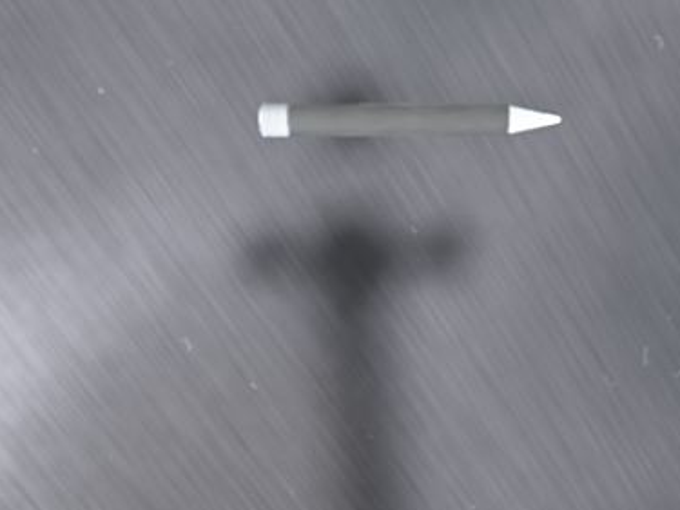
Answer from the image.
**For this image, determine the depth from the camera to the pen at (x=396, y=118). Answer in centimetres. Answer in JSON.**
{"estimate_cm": 19.8}

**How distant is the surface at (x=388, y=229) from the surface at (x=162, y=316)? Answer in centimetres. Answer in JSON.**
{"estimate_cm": 8.0}

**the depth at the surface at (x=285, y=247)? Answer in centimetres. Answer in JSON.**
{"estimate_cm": 21.7}

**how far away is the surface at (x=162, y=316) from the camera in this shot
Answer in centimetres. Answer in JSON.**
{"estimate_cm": 22.2}

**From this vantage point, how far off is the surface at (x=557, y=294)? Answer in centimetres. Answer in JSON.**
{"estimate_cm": 21.9}

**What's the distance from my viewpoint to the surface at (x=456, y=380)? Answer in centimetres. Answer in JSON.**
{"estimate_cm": 22.5}

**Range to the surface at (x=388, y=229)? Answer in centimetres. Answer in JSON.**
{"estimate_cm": 21.5}

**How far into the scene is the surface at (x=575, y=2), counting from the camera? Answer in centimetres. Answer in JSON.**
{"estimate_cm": 20.0}

